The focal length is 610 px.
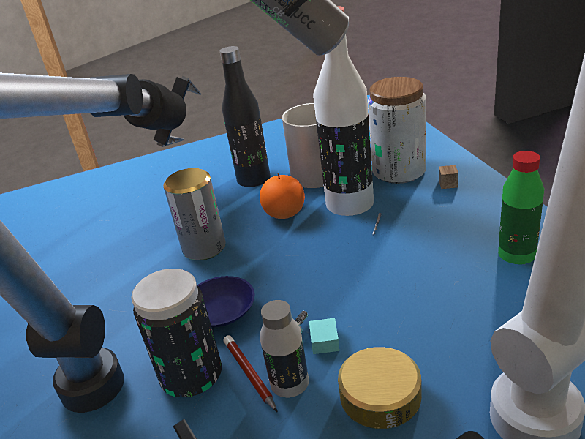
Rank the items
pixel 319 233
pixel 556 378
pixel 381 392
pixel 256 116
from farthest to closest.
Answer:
1. pixel 256 116
2. pixel 319 233
3. pixel 381 392
4. pixel 556 378

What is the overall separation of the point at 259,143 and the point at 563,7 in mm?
1815

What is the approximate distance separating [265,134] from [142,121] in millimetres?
345

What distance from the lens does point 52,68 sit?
7.266 ft

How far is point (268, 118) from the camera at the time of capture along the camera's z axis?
2.85 meters

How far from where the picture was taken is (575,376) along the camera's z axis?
629mm

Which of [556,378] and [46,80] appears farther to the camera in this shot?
[46,80]

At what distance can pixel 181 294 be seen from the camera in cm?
61.3

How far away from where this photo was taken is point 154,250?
919mm

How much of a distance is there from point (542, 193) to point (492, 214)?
152 millimetres

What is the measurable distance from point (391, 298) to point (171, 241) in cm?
36.1

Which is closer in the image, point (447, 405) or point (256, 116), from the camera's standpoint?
point (447, 405)

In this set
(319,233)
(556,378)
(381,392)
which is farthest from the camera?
(319,233)

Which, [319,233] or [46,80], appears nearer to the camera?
[46,80]

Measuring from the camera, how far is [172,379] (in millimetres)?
651

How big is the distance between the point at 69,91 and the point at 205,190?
0.756 ft

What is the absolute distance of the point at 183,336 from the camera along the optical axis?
621 millimetres

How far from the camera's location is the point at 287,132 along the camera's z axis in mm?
974

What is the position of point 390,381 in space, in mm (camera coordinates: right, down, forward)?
(99, 164, 611)

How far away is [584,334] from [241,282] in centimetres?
42.5

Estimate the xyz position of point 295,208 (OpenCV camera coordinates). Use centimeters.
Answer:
(0.4, -1.7, 91.6)

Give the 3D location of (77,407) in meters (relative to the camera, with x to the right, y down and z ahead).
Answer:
(-0.237, 0.207, 0.665)

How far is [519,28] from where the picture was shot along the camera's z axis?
2.27 meters
